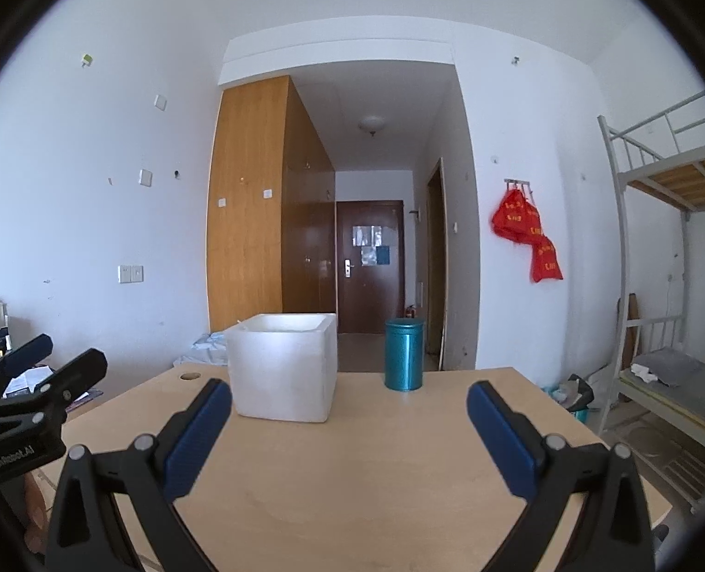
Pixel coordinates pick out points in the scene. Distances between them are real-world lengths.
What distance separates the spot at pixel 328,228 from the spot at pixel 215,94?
roughly 2.28 meters
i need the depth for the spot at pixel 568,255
roughly 1.55 meters
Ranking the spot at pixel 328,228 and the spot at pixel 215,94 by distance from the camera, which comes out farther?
the spot at pixel 328,228
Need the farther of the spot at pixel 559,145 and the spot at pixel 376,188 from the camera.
the spot at pixel 376,188
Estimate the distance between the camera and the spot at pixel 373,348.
roughly 3.54 meters
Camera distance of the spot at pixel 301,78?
roughly 1.81 meters
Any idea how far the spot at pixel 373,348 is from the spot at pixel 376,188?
roughly 2.41 meters
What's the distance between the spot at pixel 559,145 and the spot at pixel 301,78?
roughly 2.06 meters
